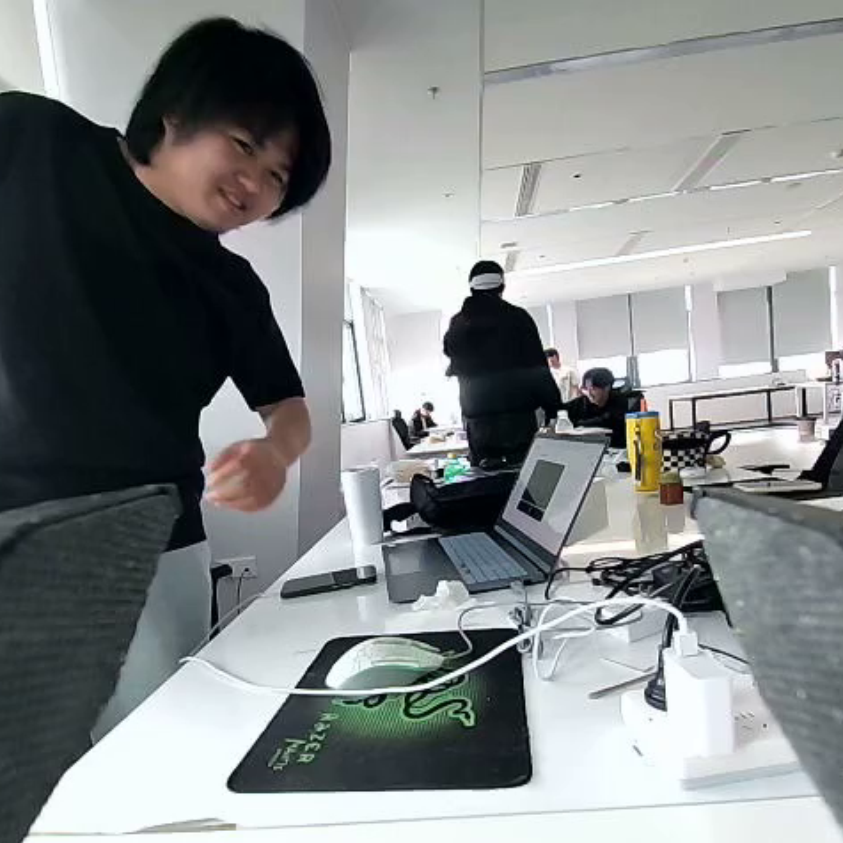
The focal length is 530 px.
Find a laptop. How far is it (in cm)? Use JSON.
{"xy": [517, 551], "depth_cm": 95.6}
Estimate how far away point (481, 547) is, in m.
1.009
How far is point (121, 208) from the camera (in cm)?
73.4
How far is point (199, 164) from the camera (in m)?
0.717
